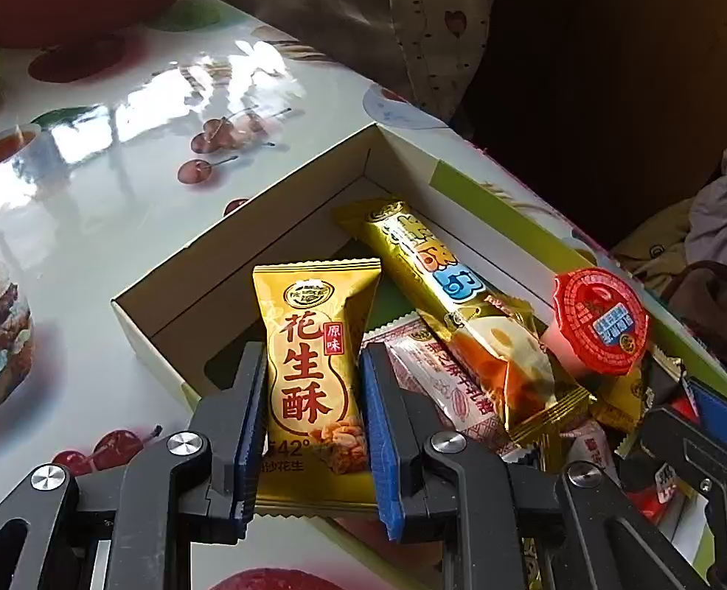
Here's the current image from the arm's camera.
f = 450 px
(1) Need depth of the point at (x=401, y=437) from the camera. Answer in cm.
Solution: about 9 cm
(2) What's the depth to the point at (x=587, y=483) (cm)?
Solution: about 7 cm
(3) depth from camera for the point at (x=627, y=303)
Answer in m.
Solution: about 0.17 m
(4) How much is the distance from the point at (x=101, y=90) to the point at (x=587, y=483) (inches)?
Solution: about 13 in
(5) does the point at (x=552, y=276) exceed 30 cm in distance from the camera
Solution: nope
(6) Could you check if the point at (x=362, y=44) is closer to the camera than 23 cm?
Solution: nope
